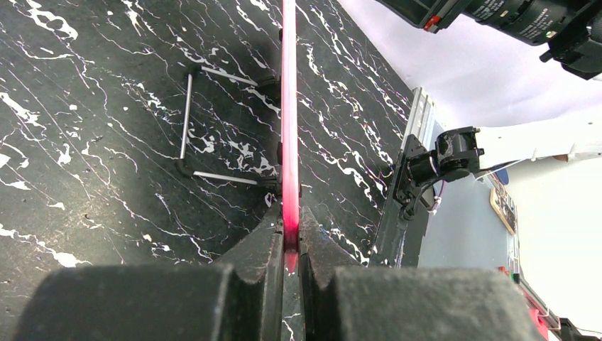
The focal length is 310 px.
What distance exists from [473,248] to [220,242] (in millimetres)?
678

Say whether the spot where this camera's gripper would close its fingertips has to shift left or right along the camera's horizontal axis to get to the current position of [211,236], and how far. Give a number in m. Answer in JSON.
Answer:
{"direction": "left", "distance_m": 0.096}

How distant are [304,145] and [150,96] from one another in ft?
0.768

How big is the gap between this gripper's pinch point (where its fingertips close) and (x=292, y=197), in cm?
3.3

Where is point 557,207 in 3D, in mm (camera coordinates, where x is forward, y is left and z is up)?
(1639, -1420, -182)

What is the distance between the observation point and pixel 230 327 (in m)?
0.040

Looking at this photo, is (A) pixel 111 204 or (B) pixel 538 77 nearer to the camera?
(A) pixel 111 204

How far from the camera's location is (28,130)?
28.1 centimetres

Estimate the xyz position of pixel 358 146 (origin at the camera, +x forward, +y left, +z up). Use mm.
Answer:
(586, -120, 51)

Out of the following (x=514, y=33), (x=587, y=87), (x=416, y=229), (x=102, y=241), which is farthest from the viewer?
(x=587, y=87)

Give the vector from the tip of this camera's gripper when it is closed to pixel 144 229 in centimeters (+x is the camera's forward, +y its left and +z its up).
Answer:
(16.6, 15.4, -4.0)

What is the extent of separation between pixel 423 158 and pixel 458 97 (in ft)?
1.017

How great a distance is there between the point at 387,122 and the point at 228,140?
40.1 cm

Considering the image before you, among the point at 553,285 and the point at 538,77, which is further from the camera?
the point at 553,285

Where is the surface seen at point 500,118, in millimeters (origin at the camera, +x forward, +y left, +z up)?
(823, -557, 148)

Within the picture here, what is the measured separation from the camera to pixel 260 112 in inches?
18.13

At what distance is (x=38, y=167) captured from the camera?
277 mm

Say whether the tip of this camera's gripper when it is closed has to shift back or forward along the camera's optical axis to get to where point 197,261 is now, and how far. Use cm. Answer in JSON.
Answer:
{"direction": "forward", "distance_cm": 19.0}

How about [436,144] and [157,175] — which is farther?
[436,144]

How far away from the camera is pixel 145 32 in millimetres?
382

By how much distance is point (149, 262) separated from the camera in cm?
31.0

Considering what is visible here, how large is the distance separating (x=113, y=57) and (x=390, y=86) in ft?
1.936

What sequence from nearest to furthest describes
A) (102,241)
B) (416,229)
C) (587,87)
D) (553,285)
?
1. (102,241)
2. (416,229)
3. (587,87)
4. (553,285)

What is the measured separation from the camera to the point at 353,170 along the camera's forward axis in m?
0.556

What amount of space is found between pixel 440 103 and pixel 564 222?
1310 mm

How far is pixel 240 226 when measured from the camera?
384mm

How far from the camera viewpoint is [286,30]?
141 mm
